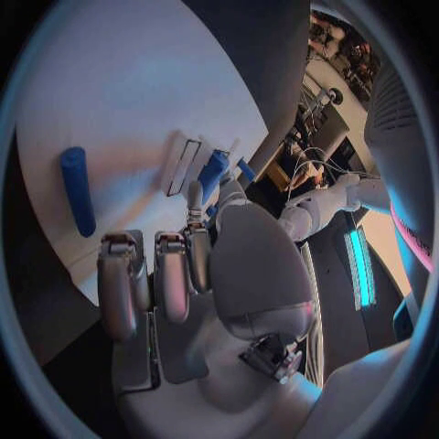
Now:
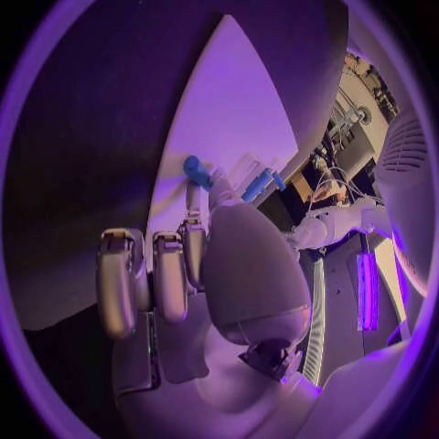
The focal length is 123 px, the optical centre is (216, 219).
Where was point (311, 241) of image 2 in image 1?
[296, 234]
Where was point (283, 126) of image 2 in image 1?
[234, 89]
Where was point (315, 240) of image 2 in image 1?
[301, 232]
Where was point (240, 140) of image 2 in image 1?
[152, 111]
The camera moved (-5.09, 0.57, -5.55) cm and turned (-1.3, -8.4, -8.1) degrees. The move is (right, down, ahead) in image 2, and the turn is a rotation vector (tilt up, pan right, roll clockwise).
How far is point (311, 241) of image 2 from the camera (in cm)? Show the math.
In image 1: (296, 234)
Lens distortion: too large to triangulate
Estimated depth ~ 33.8 cm
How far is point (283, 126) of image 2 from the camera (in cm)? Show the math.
In image 1: (234, 89)
Lens distortion: too large to triangulate
Estimated depth ~ 14.6 cm
